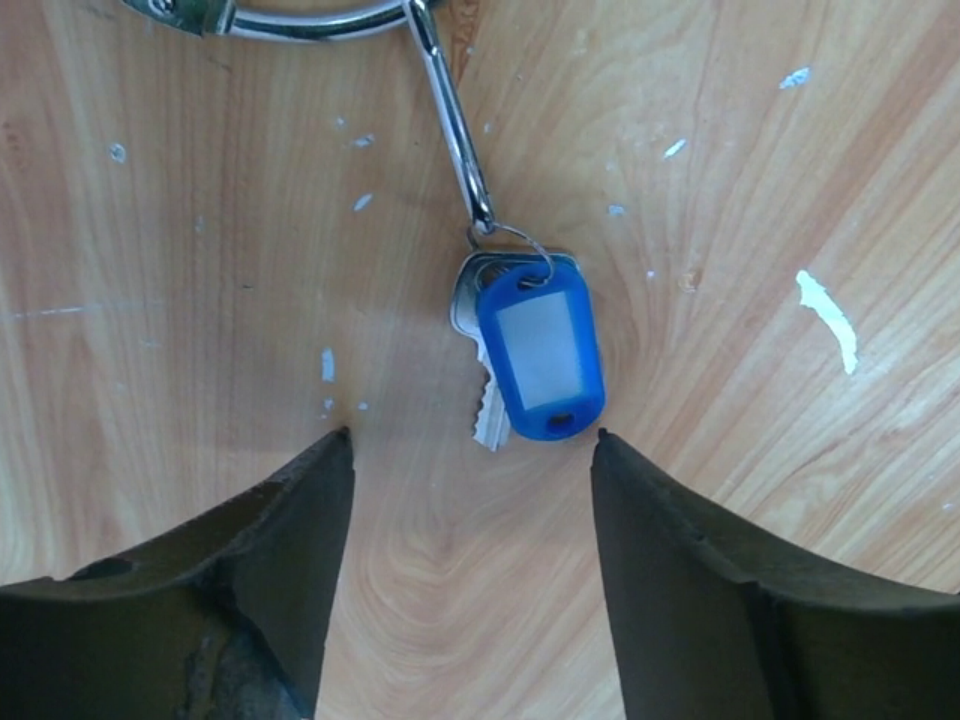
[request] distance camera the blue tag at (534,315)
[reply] 0.12 meters
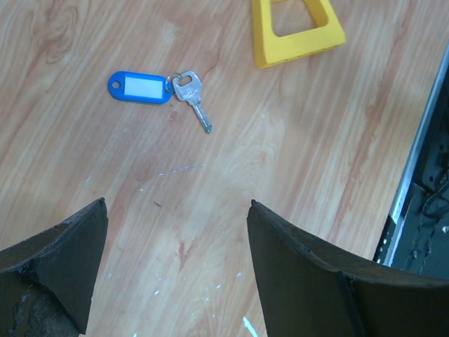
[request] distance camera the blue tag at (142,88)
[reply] 0.23 meters
